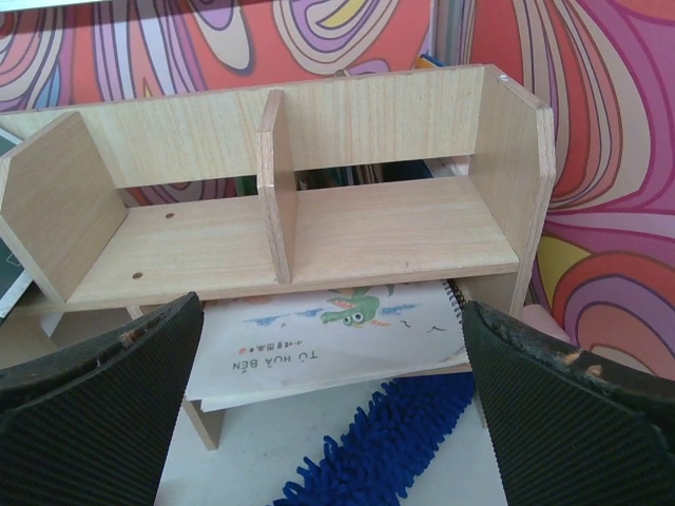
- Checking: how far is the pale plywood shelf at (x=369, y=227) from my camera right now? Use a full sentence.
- The camera is 0.380 m from the pale plywood shelf at (x=369, y=227).
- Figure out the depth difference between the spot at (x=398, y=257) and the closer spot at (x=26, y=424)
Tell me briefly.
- Close to 0.277 m.
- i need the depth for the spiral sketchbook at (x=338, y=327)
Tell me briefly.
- I'd say 0.436 m.
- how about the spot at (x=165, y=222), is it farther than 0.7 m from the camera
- Nope
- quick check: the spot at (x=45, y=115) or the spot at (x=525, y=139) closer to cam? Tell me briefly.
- Closer: the spot at (x=525, y=139)
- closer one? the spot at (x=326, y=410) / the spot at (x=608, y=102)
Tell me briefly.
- the spot at (x=608, y=102)
